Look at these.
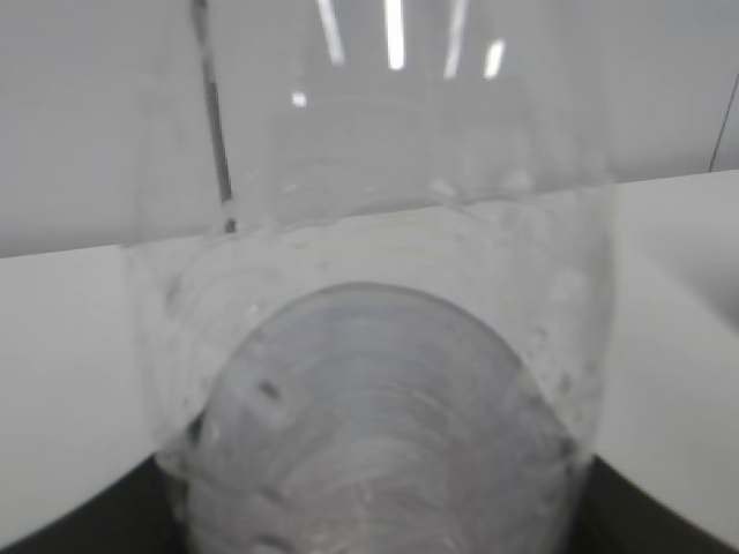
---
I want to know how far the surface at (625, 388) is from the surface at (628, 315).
around 6.0 centimeters
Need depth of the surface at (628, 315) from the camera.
around 30.9 centimeters
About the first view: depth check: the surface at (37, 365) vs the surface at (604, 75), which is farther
the surface at (604, 75)
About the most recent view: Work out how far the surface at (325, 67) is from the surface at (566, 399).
around 24.1 centimeters
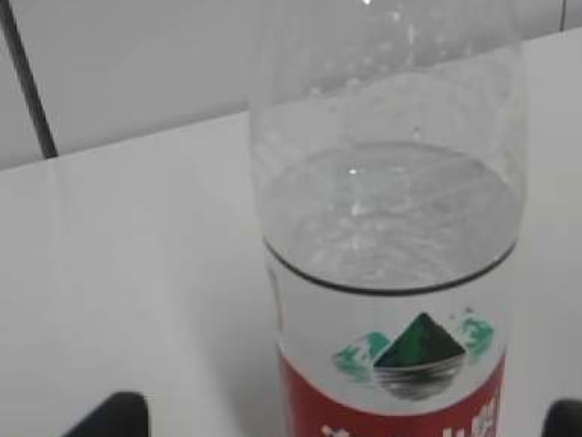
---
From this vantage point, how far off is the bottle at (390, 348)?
around 16.0 centimeters
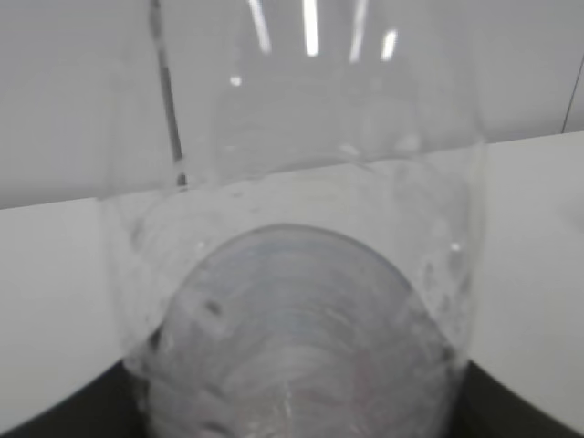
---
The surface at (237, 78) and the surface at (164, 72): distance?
around 5.6 centimeters
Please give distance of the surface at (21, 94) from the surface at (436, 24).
around 33.5 centimeters
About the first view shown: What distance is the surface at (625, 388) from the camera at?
around 26.1 centimeters
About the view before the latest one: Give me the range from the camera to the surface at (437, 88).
around 51.6 centimeters
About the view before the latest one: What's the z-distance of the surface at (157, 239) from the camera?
around 39.1 centimeters
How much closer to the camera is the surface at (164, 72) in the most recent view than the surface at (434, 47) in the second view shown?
20.8 centimeters
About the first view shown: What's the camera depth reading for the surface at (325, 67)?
around 36.0 centimeters
